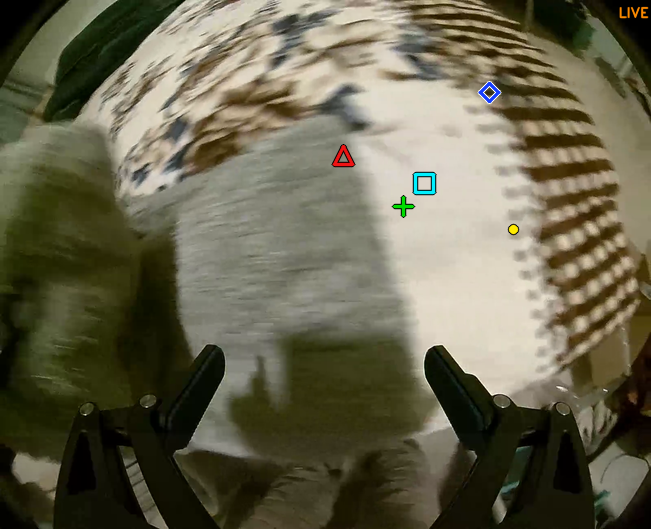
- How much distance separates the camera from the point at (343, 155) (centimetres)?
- 20 cm.
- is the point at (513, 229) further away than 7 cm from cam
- Yes.
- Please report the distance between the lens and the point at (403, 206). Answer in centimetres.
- 19 cm.
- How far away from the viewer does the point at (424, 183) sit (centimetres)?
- 18 cm.
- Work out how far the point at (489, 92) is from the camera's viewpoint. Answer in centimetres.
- 16 cm.
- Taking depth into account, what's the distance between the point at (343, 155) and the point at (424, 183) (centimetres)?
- 7 cm.
